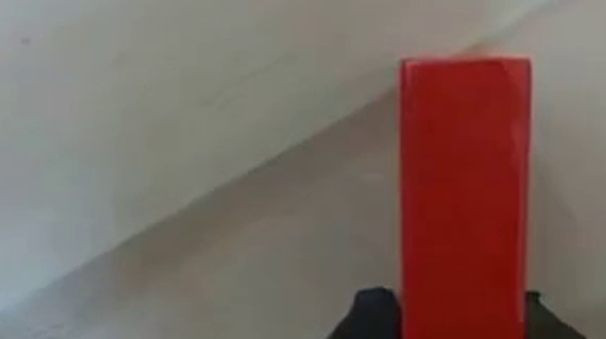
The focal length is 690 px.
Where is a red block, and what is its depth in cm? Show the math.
Location: (462, 176)
Edge pixels: (403, 316), (524, 316)
Span in the image = 524 - 403 = 121 px
Actual span ≈ 1.4 cm
Distance from the camera = focal length * actual span / span in the image = 690 * 1.4 / 121 = 8.0 cm
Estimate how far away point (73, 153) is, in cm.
10.6
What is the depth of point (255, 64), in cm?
10.3
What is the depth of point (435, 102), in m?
0.077
